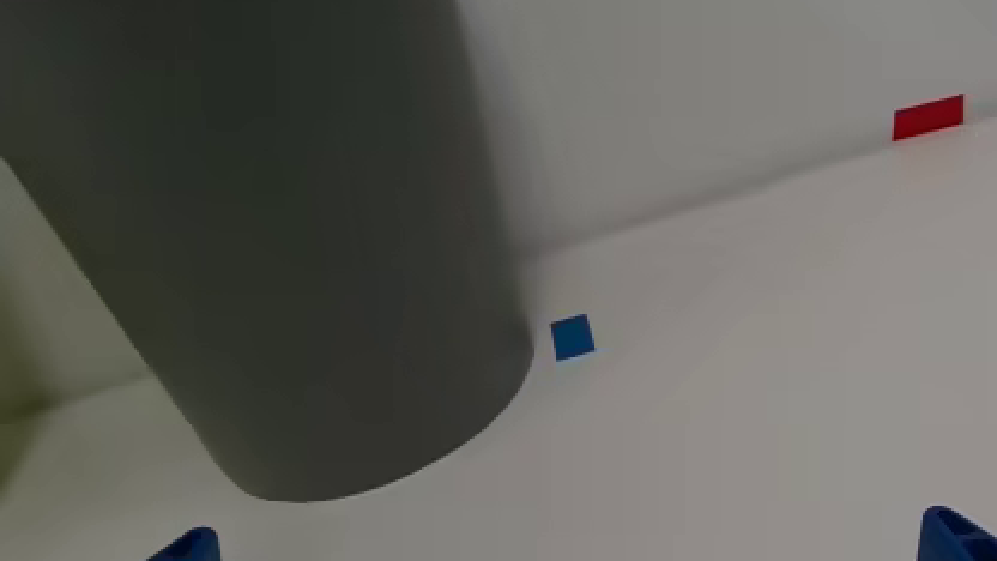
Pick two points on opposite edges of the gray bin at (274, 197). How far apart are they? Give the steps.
Actual size: about 16.7 cm
Edges: (63, 243), (488, 145)
Size in the image = sqrt((488 - 63)^2 + (243 - 145)^2) = 436 px
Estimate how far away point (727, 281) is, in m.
0.464
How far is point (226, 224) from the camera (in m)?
0.323
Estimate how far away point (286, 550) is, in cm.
36.6
